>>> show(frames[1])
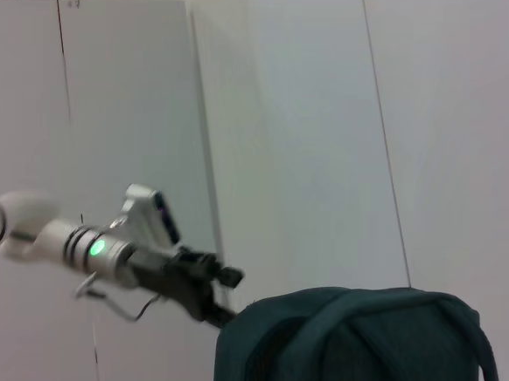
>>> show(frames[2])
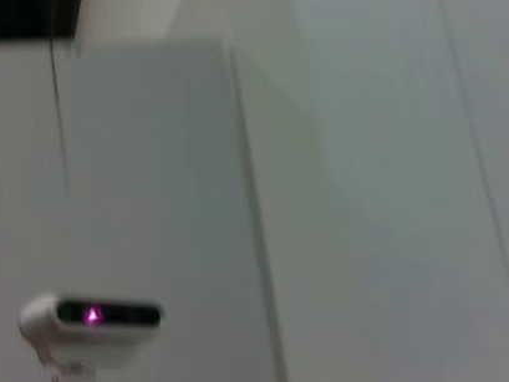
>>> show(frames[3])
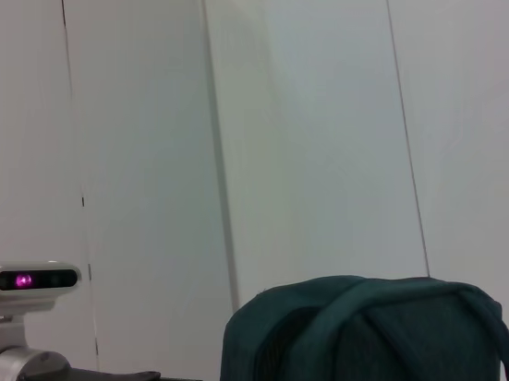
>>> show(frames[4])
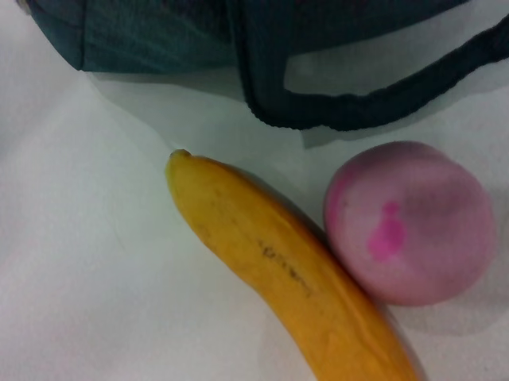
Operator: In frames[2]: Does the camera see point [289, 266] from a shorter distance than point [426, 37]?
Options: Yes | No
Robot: No
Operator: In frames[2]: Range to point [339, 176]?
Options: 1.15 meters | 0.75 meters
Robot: 1.15 meters
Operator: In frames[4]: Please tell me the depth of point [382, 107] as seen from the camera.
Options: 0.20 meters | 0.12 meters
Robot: 0.20 meters
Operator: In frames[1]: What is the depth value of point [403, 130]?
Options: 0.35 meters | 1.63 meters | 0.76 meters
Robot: 0.76 meters
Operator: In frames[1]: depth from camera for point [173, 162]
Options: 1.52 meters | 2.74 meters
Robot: 1.52 meters
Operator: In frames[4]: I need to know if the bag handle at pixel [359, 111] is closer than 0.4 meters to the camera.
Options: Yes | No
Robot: Yes
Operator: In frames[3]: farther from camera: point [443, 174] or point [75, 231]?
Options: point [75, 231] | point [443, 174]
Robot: point [75, 231]
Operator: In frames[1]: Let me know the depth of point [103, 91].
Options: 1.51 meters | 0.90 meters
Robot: 1.51 meters
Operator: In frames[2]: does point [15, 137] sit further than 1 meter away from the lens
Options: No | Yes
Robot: Yes
